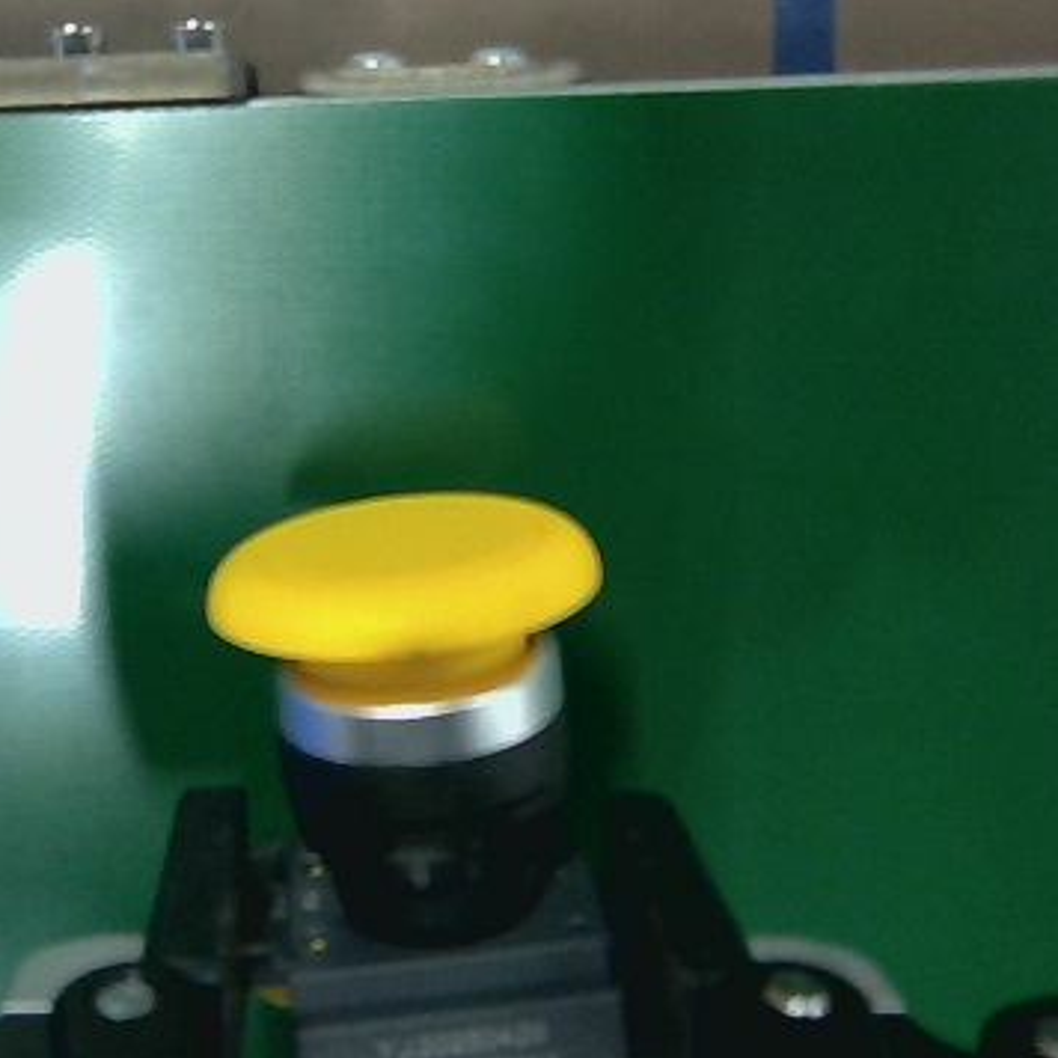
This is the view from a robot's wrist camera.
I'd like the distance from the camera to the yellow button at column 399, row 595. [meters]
It's 0.143 m away.

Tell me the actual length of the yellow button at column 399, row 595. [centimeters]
About 4.1 cm, I think.

